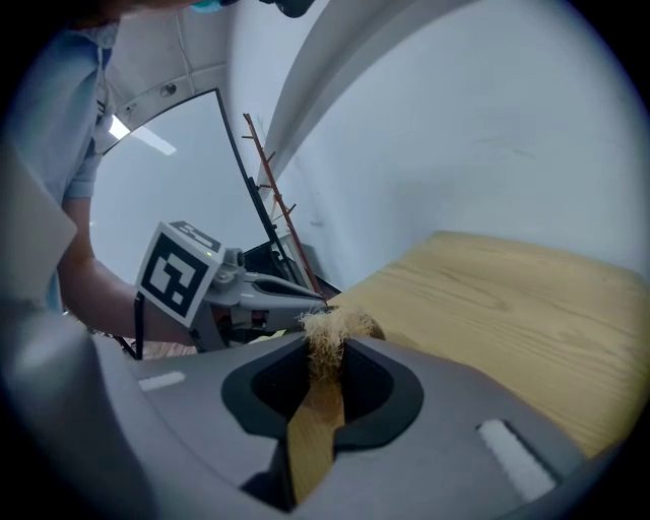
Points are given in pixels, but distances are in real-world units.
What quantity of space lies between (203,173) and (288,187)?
2.727 feet

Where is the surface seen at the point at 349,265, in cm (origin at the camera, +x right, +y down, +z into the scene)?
(15.7, 6.3, 103.4)

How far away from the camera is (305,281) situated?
1.514 meters

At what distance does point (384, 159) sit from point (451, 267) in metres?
0.396

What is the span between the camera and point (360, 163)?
1.762ft

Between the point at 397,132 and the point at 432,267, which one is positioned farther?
the point at 397,132

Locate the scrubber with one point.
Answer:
(327, 330)

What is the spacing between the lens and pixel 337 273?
1289 millimetres

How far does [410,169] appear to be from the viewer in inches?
15.33

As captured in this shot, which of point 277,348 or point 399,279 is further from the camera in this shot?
point 399,279

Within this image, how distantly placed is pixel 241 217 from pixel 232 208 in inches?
2.25

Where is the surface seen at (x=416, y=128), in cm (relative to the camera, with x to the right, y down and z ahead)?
(24.1, -34.3, 30.4)

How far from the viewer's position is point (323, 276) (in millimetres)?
1684

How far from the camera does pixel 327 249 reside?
121.9 cm

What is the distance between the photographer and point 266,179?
1.397 metres

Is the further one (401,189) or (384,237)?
(384,237)

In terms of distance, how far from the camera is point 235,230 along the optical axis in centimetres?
61.0

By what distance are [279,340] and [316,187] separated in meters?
0.943
